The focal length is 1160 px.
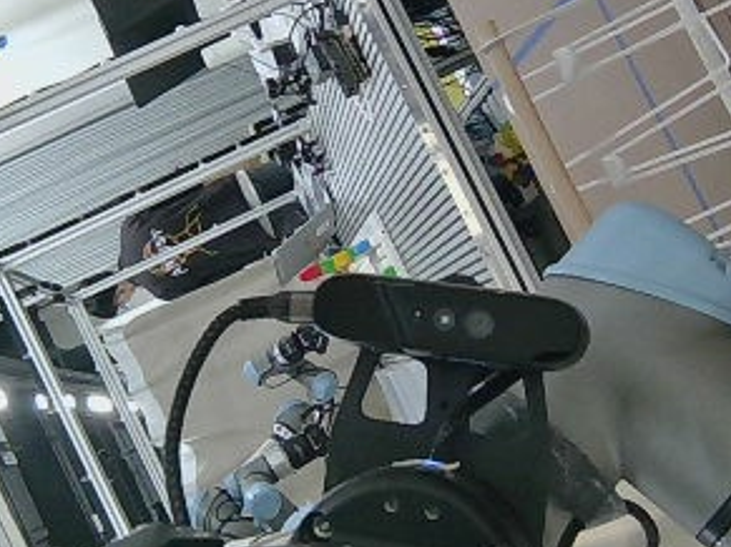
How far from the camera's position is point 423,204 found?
2.300m

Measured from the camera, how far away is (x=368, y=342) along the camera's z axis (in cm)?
36.2

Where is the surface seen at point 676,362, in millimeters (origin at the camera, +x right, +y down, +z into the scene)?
(120, 34, 446)

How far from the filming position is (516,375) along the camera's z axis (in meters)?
0.371

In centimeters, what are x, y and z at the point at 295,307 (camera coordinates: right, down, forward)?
(-2.3, 1.1, 37.7)

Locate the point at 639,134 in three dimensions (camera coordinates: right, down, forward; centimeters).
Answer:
(24.6, -12.5, 104.1)

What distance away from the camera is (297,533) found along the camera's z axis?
0.341 metres

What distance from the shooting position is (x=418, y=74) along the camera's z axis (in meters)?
2.024

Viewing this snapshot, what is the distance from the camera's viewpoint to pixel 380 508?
0.338m

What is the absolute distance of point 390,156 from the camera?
2.383 m

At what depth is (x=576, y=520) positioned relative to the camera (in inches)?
17.37

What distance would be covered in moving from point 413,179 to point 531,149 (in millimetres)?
1513

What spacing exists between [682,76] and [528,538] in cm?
63.6

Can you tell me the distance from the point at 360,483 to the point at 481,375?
56 mm

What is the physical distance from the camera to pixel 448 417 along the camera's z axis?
374 millimetres

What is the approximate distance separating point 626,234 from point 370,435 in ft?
0.503
